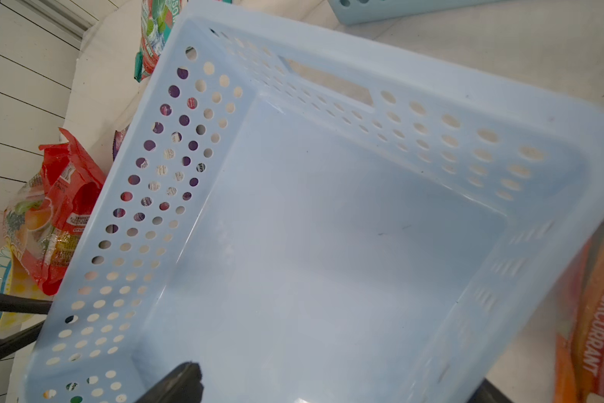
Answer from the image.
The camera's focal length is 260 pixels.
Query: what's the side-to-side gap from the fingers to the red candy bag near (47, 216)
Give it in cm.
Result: It's 35.3 cm left.
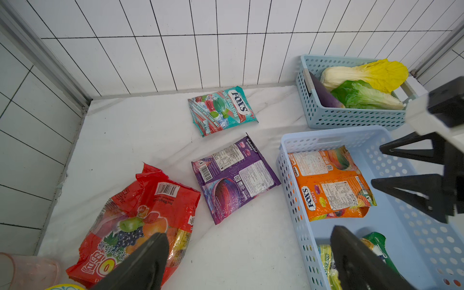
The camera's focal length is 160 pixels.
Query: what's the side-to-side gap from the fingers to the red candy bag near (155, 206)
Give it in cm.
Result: It's 14.2 cm left.
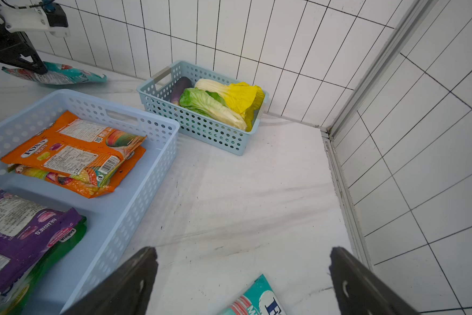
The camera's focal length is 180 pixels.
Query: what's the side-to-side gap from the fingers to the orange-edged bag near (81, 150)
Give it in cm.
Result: It's 29.8 cm left.
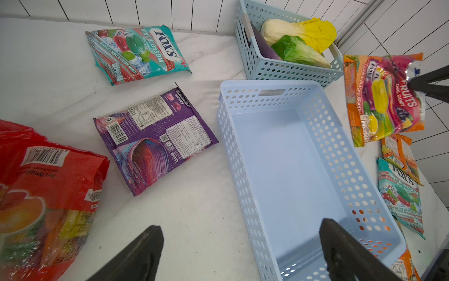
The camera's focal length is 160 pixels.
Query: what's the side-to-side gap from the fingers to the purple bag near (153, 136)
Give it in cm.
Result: It's 12.8 cm left.
